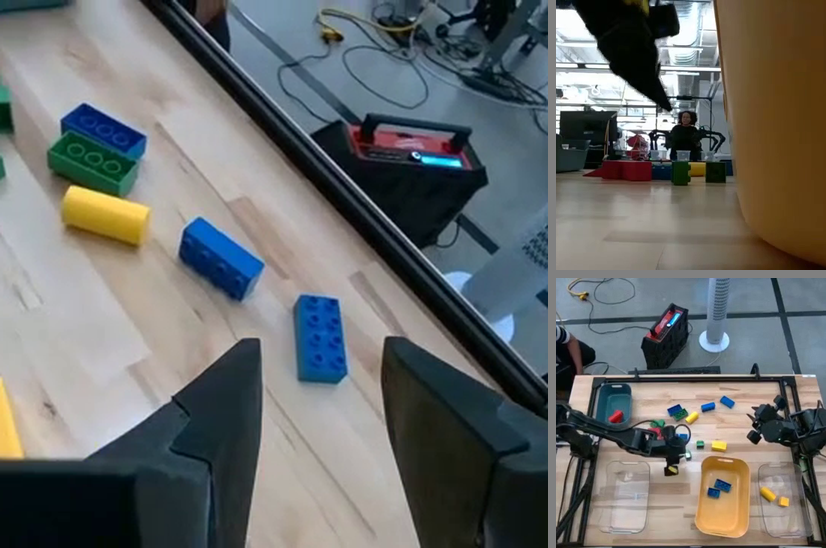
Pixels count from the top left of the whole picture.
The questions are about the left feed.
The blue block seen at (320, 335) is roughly 3.5 cm across.
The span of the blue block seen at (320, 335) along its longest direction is 6.5 cm.
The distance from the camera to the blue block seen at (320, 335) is 36.4 cm.
